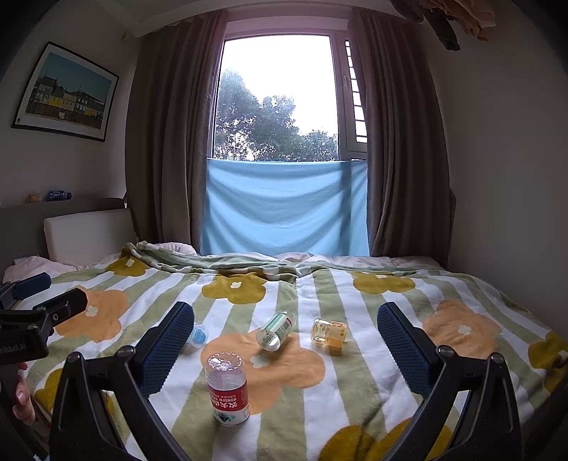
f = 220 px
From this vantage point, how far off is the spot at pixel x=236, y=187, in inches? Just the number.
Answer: 52
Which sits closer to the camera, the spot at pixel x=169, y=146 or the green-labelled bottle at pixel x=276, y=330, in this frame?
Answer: green-labelled bottle at pixel x=276, y=330
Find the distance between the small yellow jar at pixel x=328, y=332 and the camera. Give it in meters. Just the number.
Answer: 0.47
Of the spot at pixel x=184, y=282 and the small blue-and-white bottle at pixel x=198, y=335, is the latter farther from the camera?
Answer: No.
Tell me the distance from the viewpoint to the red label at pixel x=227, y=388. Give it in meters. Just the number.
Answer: 0.25
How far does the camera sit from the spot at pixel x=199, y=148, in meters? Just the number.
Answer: 1.12
